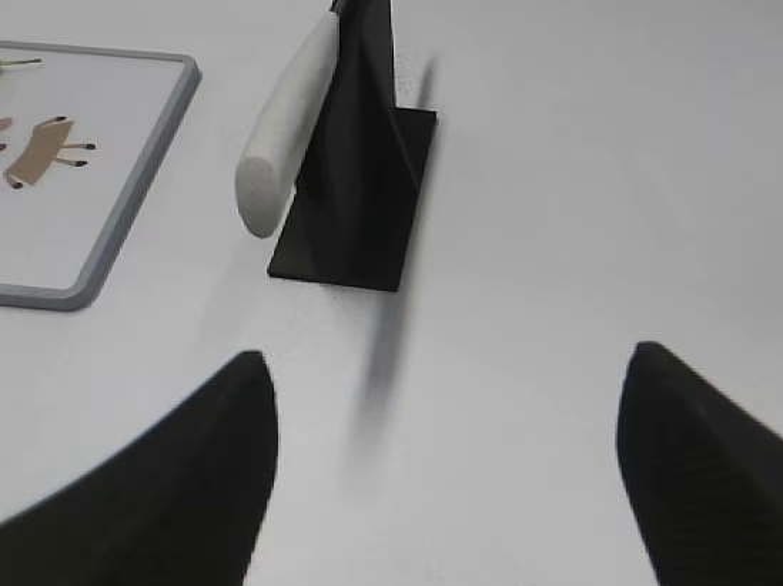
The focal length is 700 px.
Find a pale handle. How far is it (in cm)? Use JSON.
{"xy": [277, 146], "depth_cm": 28.7}
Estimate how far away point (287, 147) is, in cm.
29.2
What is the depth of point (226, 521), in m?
0.095
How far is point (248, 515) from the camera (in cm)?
10.4
